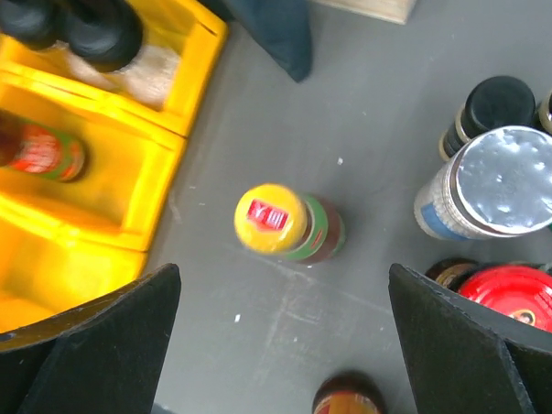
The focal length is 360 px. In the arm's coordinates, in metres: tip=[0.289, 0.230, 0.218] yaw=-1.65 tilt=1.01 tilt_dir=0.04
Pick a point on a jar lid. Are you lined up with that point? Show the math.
Jar lid: pixel (271, 214)
Where the gripper would land, going straight down: (327, 269)
Offset right in the picture ≈ -0.008 m
Offset up in the picture ≈ 0.025 m
Picture right, in the arm's axes = (cos(yaw), sin(yaw)) = (cos(-1.65), sin(-1.65)) = (-0.079, -0.997)
Picture up, in the arm's axes = (-sin(yaw), cos(yaw)) = (0.997, -0.079)
Move = offset right × picture right + offset up × picture up = -0.008 × (-0.079, -0.997) + 0.025 × (0.997, -0.079) = (0.026, 0.006) m
New position = tip + move = (0.289, 0.230) + (0.026, 0.006) = (0.315, 0.236) m
Distance to move = √(0.026² + 0.006²) = 0.027 m
Lined up (within 0.02 m)? 0.027 ≥ 0.02, so no
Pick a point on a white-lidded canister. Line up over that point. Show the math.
White-lidded canister: pixel (507, 185)
Where the gripper would land, going straight down: (327, 269)
Offset right in the picture ≈ 0.108 m
Offset up in the picture ≈ 0.044 m
Picture right, in the arm's axes = (cos(yaw), sin(yaw)) = (cos(-1.65), sin(-1.65)) = (-0.079, -0.997)
Picture up, in the arm's axes = (-sin(yaw), cos(yaw)) = (0.997, -0.079)
Move = offset right × picture right + offset up × picture up = 0.108 × (-0.079, -0.997) + 0.044 × (0.997, -0.079) = (0.035, -0.111) m
New position = tip + move = (0.289, 0.230) + (0.035, -0.111) = (0.324, 0.119) m
Distance to move = √(0.035² + (-0.111)²) = 0.116 m
Lined up before moving (within 0.02 m)? 0.116 ≥ 0.02, so no
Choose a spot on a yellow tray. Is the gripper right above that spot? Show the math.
Yellow tray: pixel (189, 27)
Where the gripper would land, going straight down: (327, 269)
Offset right in the picture ≈ -0.133 m
Offset up in the picture ≈ 0.242 m
Picture right, in the arm's axes = (cos(yaw), sin(yaw)) = (cos(-1.65), sin(-1.65)) = (-0.079, -0.997)
Picture up, in the arm's axes = (-sin(yaw), cos(yaw)) = (0.997, -0.079)
Move = offset right × picture right + offset up × picture up = -0.133 × (-0.079, -0.997) + 0.242 × (0.997, -0.079) = (0.252, 0.113) m
New position = tip + move = (0.289, 0.230) + (0.252, 0.113) = (0.541, 0.343) m
Distance to move = √(0.252² + 0.113²) = 0.276 m
Lined up (within 0.02 m)? 0.276 ≥ 0.02, so no
